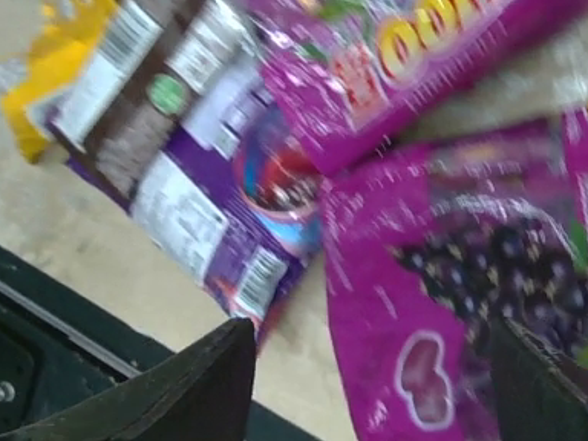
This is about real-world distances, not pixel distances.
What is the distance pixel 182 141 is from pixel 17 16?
0.532ft

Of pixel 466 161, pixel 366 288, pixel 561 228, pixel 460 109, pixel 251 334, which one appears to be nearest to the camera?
pixel 251 334

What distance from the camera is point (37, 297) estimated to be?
41.7 centimetres

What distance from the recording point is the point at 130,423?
0.084m

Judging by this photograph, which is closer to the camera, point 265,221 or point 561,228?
point 561,228

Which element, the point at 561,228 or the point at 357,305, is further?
the point at 357,305

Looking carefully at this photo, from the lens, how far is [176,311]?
0.362 meters

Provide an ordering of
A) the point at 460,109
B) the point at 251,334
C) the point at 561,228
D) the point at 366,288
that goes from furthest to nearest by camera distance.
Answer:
the point at 460,109, the point at 366,288, the point at 561,228, the point at 251,334

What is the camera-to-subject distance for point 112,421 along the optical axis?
0.084 metres

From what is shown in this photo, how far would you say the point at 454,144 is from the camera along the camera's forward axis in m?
0.227

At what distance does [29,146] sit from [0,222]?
73 millimetres

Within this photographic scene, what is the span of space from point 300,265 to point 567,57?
0.152 metres

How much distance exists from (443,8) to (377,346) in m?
0.133

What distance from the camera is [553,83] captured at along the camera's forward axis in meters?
0.256

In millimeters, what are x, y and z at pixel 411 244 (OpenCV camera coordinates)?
(44, 9, 221)

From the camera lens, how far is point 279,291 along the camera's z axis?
0.298 metres

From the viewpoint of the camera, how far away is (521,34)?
0.699ft

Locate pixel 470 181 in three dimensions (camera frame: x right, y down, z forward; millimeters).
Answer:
(64, -14, 212)

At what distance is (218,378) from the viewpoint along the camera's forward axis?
0.387ft

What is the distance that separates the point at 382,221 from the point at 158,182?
0.142 metres

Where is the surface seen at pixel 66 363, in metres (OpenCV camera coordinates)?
(-0.144, 0.092, 0.402)

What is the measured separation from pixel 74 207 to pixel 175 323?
0.321 ft
